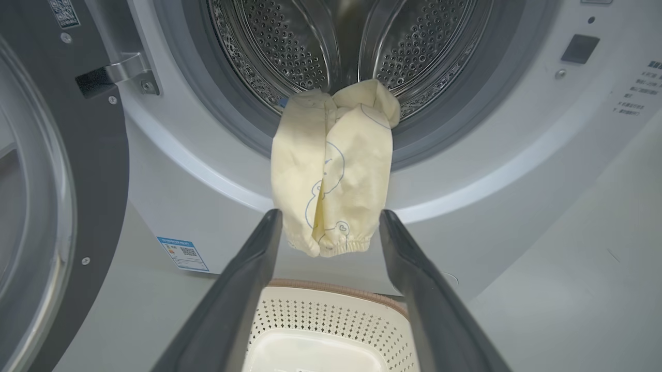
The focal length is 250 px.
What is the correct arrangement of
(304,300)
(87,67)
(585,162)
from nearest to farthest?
(87,67) → (585,162) → (304,300)

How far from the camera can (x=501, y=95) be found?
24.2cm

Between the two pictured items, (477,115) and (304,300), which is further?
(304,300)

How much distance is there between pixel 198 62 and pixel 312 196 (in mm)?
167

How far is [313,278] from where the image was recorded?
457 mm

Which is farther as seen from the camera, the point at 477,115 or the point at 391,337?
the point at 391,337

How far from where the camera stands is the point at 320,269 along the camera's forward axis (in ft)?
1.423

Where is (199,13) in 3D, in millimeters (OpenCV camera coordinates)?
(-121, -153, 229)

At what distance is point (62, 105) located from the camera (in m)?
0.176

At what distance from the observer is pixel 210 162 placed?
0.302m

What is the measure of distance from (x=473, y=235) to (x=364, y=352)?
0.890 feet

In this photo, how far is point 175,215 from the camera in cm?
34.1

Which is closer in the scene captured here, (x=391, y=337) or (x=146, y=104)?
(x=146, y=104)

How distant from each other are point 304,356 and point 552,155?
446 mm

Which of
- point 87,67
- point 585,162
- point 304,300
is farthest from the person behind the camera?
point 304,300

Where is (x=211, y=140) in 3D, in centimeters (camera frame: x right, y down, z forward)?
(-13.4, -4.3, 28.4)

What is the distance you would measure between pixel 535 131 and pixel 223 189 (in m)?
0.352

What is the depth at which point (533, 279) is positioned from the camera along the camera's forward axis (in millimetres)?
566

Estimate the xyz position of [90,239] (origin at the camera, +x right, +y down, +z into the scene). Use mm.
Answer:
(-209, 52, 214)

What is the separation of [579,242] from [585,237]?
3.3cm

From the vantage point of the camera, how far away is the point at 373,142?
0.287 meters

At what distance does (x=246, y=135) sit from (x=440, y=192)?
0.242m

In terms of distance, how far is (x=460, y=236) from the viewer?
1.171 ft
